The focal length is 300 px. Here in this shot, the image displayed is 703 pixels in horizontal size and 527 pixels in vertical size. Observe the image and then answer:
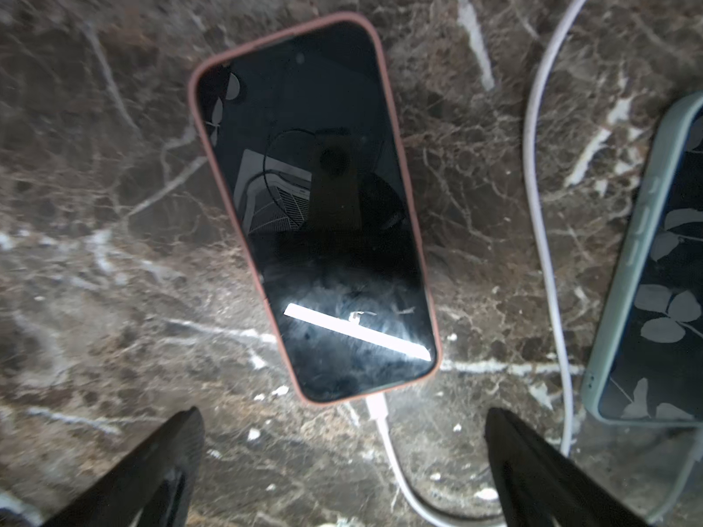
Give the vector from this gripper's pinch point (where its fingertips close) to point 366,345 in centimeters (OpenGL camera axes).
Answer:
(1.0, 1.2, -4.5)

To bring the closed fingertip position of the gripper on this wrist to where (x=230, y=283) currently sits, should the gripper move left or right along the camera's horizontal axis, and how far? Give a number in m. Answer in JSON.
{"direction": "left", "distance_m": 0.055}

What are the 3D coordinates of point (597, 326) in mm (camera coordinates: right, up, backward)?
(126, -30, -156)

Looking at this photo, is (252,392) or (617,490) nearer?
(252,392)

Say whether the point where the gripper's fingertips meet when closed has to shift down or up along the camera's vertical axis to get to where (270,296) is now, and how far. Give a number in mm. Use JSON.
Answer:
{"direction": "up", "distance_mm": 35}

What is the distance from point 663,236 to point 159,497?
210mm

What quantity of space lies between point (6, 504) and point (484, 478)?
276 mm

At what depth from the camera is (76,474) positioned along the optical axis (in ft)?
0.534

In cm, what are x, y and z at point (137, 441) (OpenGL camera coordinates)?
(-11.7, -9.1, -15.9)

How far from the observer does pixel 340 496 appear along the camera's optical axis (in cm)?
17.8

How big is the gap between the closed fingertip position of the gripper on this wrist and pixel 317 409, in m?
0.070

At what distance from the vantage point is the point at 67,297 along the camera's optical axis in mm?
136

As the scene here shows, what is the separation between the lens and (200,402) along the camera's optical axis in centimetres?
15.5

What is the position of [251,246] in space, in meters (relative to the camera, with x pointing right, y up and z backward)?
(-0.043, 0.007, -0.125)

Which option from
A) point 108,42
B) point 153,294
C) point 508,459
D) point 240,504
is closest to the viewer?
point 508,459

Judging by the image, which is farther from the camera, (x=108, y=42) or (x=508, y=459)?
(x=108, y=42)

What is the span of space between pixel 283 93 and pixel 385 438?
16.9 cm

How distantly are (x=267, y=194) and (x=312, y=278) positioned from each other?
1.51 inches

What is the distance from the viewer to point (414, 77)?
11.9 cm

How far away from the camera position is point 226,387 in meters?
0.154

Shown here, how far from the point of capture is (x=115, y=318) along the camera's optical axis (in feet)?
0.459

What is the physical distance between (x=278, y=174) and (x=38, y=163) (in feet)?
0.340

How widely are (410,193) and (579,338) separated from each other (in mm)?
117

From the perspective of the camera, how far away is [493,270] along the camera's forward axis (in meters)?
0.144

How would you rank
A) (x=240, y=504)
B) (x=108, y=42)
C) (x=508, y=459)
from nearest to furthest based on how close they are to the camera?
1. (x=508, y=459)
2. (x=108, y=42)
3. (x=240, y=504)

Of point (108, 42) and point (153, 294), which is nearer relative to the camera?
point (108, 42)

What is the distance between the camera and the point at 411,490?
175mm
